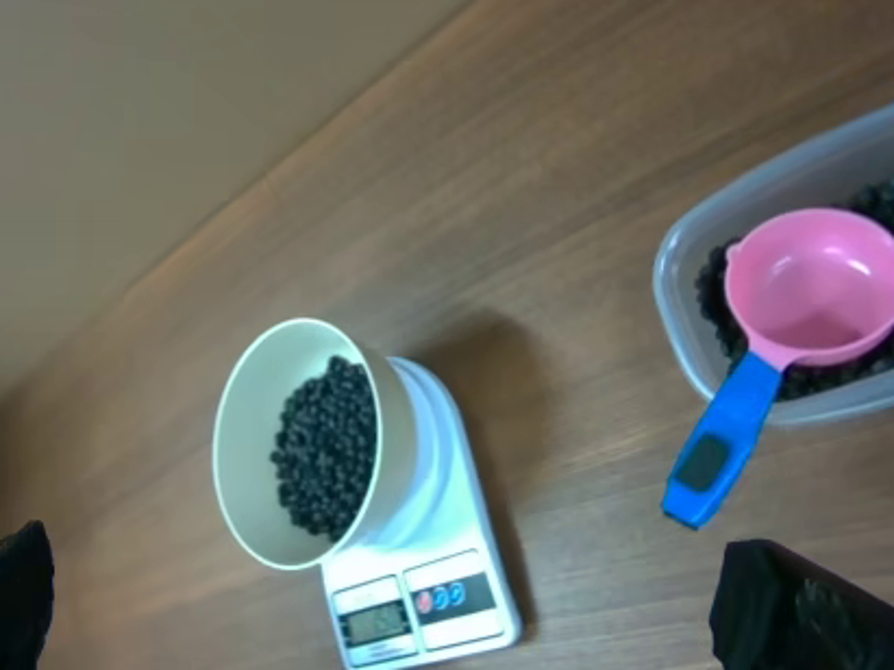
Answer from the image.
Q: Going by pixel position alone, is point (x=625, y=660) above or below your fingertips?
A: Point (x=625, y=660) appears below the fingertips in the picture.
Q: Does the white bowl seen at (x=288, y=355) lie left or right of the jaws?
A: Left, no doubt.
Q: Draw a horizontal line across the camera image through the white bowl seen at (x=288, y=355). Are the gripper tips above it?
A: No.
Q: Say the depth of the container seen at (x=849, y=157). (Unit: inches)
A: I'd say 12.8 inches.
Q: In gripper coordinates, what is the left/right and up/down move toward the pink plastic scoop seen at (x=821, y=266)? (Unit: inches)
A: Move the gripper 8.0 inches right and 1.9 inches down.
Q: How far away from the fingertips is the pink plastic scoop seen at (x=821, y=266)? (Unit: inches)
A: 12.7 inches away.
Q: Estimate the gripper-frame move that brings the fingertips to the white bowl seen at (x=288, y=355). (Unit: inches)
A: The TCP reaches the white bowl seen at (x=288, y=355) after a tool-frame translation of 3.3 inches left, 7.1 inches down and 15.8 inches forward.
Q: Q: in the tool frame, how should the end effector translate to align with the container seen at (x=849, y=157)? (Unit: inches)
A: 8.2 inches right and 0.1 inches up.
